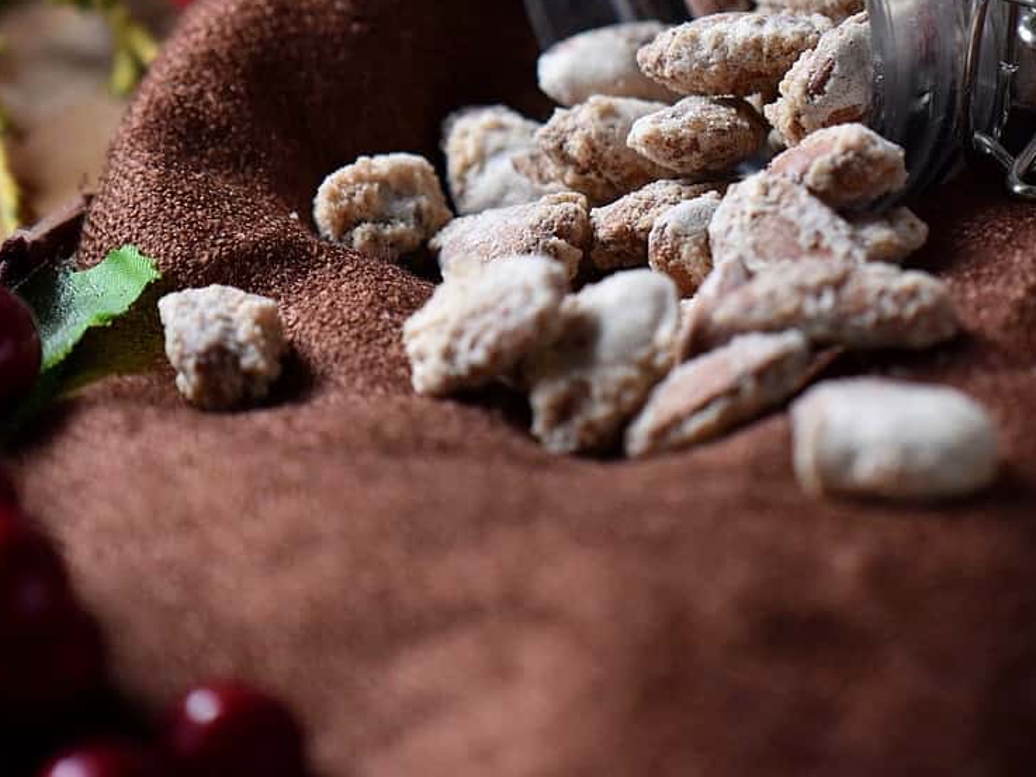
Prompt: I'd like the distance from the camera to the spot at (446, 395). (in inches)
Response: In camera coordinates, the spot at (446, 395) has a depth of 10 inches.

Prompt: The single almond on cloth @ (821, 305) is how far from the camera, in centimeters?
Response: The range from the camera to the single almond on cloth @ (821, 305) is 23 centimeters.

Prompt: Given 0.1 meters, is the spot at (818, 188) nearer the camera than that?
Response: no

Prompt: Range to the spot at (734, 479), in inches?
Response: Seen from the camera, the spot at (734, 479) lies at a depth of 9 inches.

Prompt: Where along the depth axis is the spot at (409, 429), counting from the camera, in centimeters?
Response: From the lens, the spot at (409, 429) is about 23 centimeters away.

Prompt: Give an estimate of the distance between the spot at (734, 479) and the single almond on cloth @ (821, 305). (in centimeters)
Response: Going straight from the spot at (734, 479) to the single almond on cloth @ (821, 305) covers 2 centimeters.

